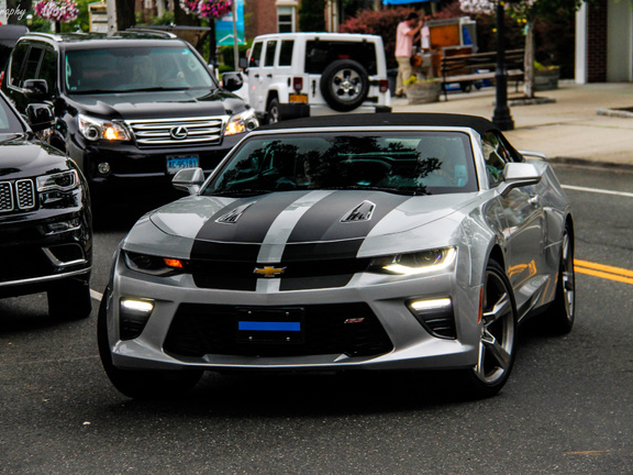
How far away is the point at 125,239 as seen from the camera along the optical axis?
5.80 metres

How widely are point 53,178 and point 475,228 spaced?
10.4ft

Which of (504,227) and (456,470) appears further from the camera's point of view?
(504,227)

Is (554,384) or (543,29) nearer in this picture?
(554,384)

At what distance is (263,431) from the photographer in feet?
17.3

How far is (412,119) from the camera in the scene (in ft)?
22.5

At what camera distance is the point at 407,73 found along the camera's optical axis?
31.9 m

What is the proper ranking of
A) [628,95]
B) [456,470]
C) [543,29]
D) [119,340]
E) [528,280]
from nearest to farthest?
1. [456,470]
2. [119,340]
3. [528,280]
4. [628,95]
5. [543,29]

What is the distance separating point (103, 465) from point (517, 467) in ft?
5.64

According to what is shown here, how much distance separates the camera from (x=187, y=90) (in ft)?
42.8

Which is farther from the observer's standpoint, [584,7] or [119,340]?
[584,7]

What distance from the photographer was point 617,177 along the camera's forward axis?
15910 mm

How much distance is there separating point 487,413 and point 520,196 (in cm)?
176

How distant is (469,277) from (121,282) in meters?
1.67

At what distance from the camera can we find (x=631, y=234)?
36.5 ft

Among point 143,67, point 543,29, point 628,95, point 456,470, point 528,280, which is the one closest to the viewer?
point 456,470

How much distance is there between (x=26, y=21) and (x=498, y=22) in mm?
46391

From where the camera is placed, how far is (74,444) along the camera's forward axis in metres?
5.18

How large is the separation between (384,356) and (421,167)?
1.47 meters

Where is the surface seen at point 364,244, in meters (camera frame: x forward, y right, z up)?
(5.27, 0.22, -0.03)

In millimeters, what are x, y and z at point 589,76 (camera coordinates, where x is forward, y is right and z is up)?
(31779, 7538, 4444)

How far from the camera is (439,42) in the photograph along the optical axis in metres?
35.8

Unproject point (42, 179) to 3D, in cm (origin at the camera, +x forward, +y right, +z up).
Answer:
(750, -178, 37)
